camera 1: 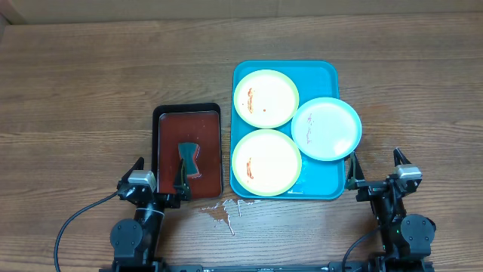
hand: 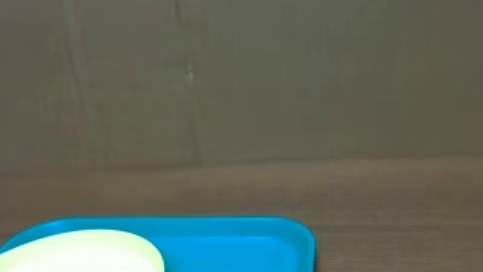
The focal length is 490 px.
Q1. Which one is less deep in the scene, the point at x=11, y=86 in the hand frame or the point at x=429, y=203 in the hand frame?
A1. the point at x=429, y=203 in the hand frame

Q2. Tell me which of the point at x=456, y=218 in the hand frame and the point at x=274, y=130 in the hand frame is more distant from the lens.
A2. the point at x=274, y=130 in the hand frame

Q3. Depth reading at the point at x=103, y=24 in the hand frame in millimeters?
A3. 614 mm

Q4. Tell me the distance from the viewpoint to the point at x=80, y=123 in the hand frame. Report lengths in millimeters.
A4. 664 mm

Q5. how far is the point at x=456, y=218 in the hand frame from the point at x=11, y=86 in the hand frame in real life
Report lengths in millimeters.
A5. 567 mm

